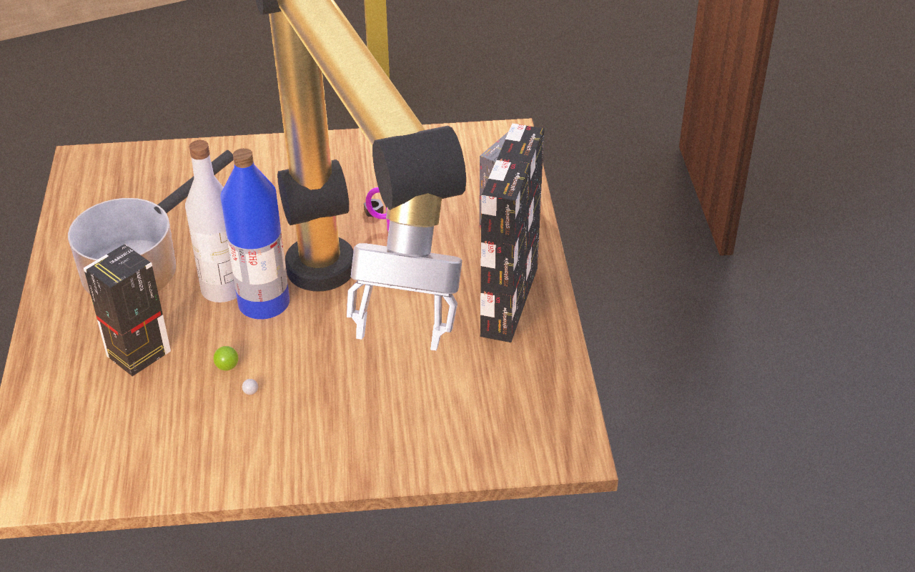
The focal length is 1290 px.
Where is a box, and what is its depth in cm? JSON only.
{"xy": [128, 309], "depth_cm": 199.2}
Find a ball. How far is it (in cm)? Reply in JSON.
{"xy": [249, 387], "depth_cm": 202.4}
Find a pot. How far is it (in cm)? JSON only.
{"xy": [131, 229], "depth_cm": 230.4}
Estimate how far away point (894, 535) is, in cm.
272.3
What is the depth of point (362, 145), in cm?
253.6
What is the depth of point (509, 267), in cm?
201.6
